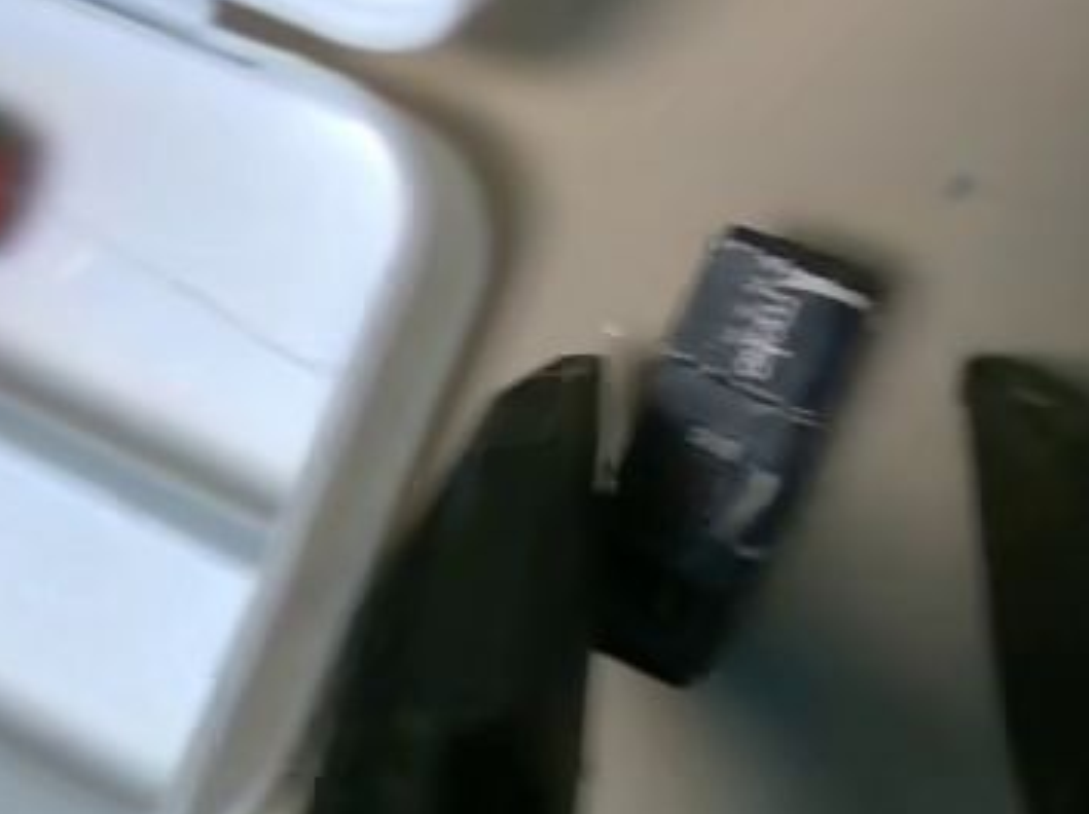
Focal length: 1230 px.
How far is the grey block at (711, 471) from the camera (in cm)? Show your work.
Physical span ≈ 4.3 cm
Edge pixels: (635, 663), (802, 245)
Span in the image = √((802 - 635)² + (663 - 245)²) = 450 px
Depth = focal length · physical span / span in the image = 1230 · 4.3 / 450 = 11.8 cm
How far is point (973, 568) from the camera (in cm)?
12.0
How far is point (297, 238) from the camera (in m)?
0.133
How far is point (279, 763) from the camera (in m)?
0.129
